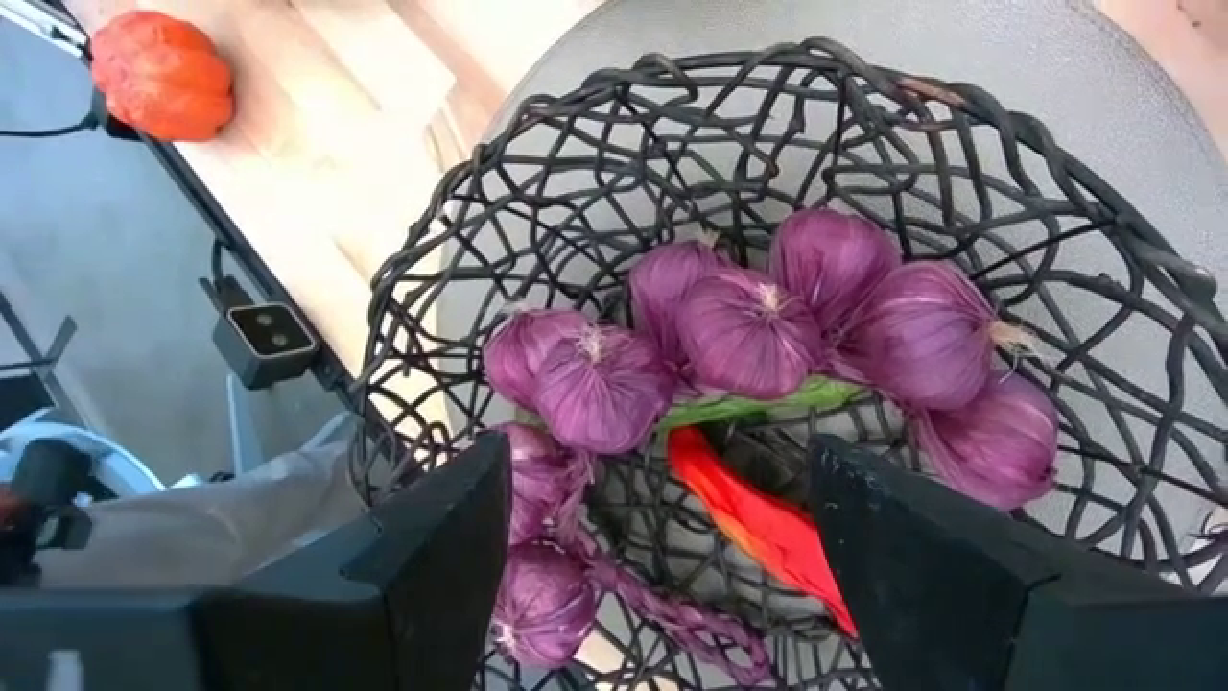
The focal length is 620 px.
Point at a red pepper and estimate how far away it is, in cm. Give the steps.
Position in the image: (764, 526)
Edges: (747, 553), (784, 506)
Apparent size = √((784 - 747)² + (553 - 506)²) = 60 px
Actual size ≈ 2.7 cm
Distance = focal length · actual size / apparent size = 620 · 2.7 / 60 = 27.9 cm
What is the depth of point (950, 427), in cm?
21.2
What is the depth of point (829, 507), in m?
0.098
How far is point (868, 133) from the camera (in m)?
0.209
